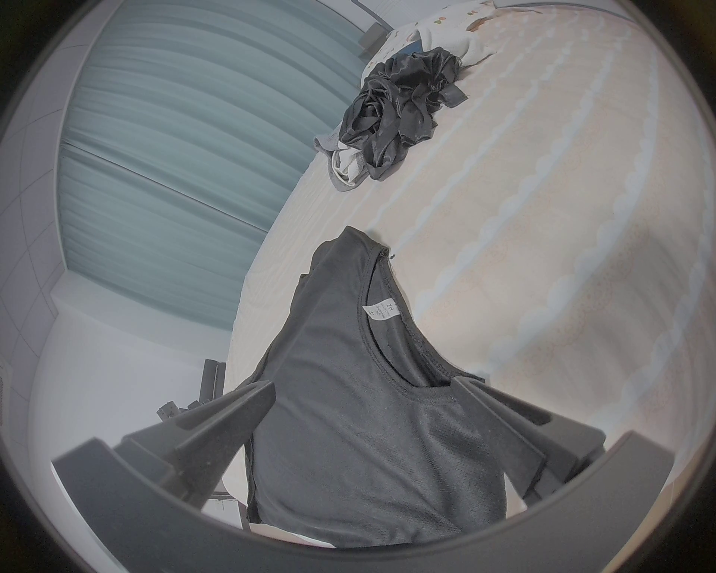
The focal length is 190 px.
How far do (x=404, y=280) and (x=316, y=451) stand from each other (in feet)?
0.79

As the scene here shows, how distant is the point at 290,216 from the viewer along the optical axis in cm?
80.9

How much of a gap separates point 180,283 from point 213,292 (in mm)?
396

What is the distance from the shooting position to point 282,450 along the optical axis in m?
0.26

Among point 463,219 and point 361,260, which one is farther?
point 361,260

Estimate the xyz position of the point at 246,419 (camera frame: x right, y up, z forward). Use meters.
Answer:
(-0.047, -0.055, 0.065)

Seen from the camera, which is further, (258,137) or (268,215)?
(268,215)

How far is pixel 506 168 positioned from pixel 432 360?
0.19 m

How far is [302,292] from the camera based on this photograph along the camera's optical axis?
12.89 inches

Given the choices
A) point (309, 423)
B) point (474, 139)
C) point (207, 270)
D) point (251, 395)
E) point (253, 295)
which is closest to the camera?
point (251, 395)

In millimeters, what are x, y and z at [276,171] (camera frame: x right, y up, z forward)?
(-607, 870, 1265)

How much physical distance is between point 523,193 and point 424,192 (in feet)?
0.39

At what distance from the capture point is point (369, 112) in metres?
0.27

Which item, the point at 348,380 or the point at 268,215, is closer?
the point at 348,380

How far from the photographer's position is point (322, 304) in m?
0.29

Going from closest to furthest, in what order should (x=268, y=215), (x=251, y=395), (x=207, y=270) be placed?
(x=251, y=395)
(x=268, y=215)
(x=207, y=270)

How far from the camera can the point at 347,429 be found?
179 mm

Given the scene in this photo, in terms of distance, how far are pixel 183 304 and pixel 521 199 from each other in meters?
2.84

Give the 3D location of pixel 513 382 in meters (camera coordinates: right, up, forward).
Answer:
(0.101, -0.061, 0.096)

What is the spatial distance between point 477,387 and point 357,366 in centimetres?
14.6

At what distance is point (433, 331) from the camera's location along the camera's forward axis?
15.6cm

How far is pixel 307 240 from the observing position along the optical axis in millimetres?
481

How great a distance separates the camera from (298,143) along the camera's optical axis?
115.9 centimetres
